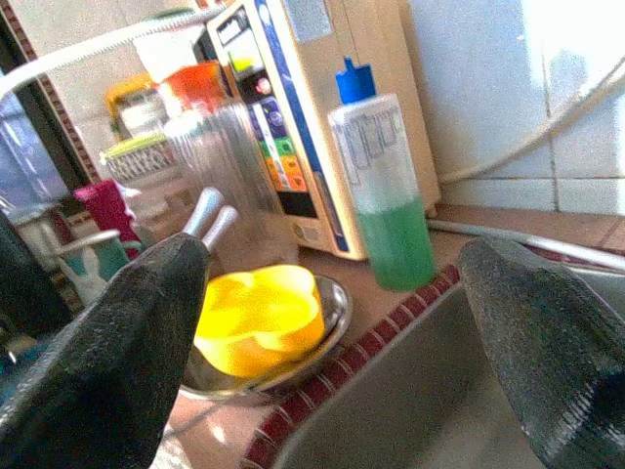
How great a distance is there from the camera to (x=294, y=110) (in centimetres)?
37.0

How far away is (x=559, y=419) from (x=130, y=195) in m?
0.499

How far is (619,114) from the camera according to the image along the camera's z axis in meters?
0.330

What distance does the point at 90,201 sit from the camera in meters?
0.692

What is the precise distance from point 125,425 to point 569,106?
40.4 centimetres

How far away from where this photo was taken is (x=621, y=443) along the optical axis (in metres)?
0.056

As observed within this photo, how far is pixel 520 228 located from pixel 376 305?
17.4 centimetres

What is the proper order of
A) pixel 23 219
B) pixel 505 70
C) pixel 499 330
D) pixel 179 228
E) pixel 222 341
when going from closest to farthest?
pixel 499 330 < pixel 222 341 < pixel 505 70 < pixel 179 228 < pixel 23 219

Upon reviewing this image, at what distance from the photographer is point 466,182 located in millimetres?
473

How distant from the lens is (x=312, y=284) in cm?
31.5

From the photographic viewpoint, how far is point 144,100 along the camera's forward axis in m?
0.792

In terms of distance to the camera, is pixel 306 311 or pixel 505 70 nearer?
pixel 306 311

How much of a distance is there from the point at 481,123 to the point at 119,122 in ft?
2.370

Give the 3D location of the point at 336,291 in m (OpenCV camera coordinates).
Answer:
(0.021, 0.057, 0.350)

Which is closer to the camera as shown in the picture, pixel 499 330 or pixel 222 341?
pixel 499 330

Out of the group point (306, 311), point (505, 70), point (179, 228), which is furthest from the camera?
point (179, 228)

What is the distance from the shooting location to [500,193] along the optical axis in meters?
0.446

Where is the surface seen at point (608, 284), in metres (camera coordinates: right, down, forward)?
(0.233, 0.045, 0.306)

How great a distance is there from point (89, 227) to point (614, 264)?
880 mm

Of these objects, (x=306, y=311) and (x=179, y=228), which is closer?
(x=306, y=311)

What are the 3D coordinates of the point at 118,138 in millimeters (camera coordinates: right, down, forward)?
(-420, -193, 846)

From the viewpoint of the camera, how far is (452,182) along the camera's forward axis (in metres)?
0.487

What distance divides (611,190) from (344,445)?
0.327m
